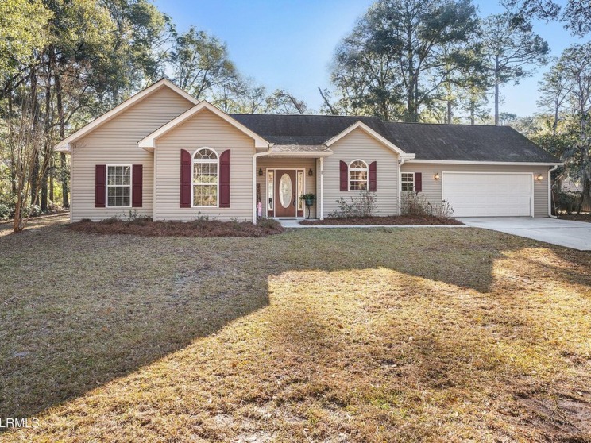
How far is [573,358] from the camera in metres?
3.04

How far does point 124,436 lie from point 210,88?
2860cm

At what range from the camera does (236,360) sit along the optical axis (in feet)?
9.72

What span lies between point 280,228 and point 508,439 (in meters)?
9.07

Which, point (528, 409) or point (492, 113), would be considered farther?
point (492, 113)

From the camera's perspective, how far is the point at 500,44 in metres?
25.5

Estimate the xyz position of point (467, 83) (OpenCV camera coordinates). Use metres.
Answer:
(12.18, -9.77, 24.06)

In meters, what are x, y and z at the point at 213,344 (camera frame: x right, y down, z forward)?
(-0.80, 1.19, 3.26)

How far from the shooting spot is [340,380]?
2.65 m

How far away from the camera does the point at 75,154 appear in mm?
11747

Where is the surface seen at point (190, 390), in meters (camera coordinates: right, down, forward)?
(-0.79, 1.26, 2.51)

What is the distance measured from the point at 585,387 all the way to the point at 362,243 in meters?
6.18

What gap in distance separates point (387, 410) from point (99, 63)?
1964 centimetres

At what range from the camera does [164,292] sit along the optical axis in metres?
4.86

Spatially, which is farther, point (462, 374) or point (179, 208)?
point (179, 208)

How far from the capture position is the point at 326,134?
52.7ft

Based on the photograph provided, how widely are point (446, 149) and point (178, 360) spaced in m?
16.3

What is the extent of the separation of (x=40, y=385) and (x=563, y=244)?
1054 centimetres

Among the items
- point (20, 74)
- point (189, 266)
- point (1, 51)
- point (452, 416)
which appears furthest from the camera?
point (20, 74)

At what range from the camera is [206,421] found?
219 centimetres

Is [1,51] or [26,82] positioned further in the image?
[26,82]

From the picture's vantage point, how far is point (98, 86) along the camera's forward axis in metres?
17.3

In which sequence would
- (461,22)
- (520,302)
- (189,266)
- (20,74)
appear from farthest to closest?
1. (461,22)
2. (20,74)
3. (189,266)
4. (520,302)
